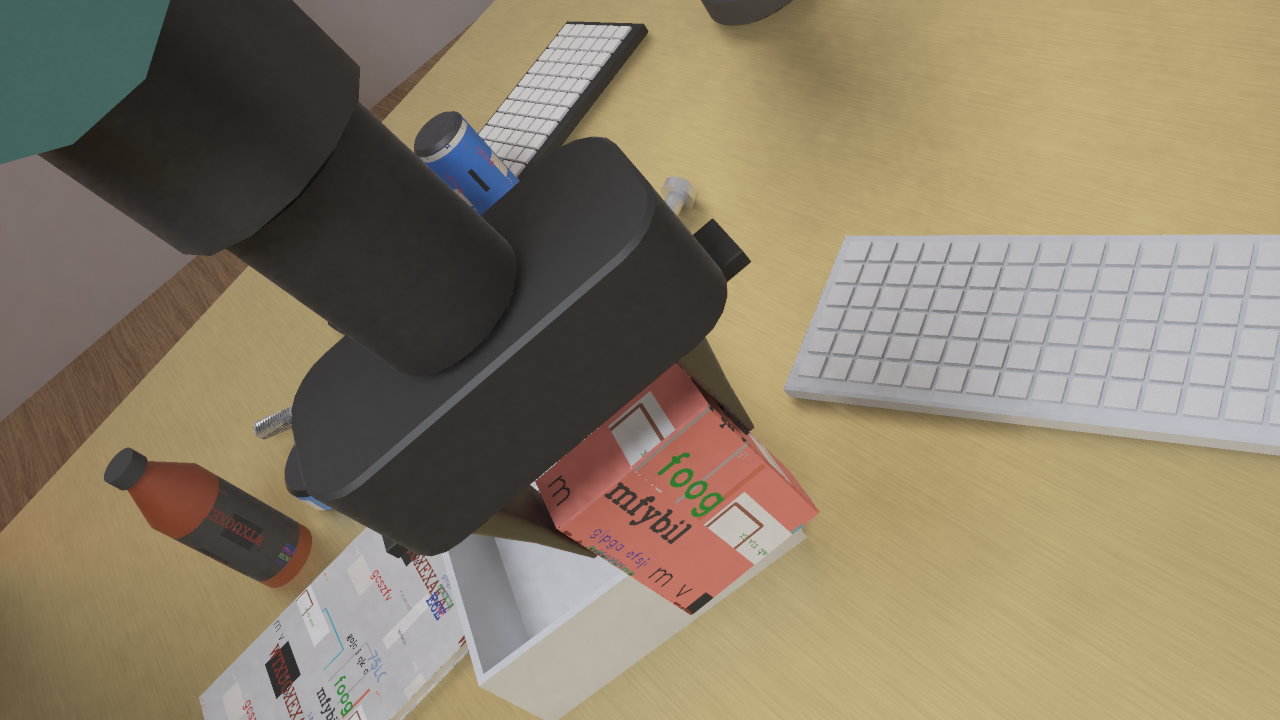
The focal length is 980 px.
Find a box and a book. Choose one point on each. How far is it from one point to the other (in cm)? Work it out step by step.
Box: at (675, 493), depth: about 31.1 cm
Book: at (349, 643), depth: about 74.0 cm
Gap in the image plane: about 28.7 cm
Depth gap = 74.0 - 31.1 = 42.9 cm
Distance = sqrt(gap in the image plane^2 + depth gap^2) = sqrt(28.7^2 + 42.9^2) = 51.6 cm
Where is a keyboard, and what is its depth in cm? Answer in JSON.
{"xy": [1057, 333], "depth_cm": 56.7}
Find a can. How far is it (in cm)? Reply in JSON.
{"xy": [463, 160], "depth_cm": 85.7}
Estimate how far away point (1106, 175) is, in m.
0.631
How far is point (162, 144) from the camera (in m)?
0.174
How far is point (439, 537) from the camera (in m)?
0.259
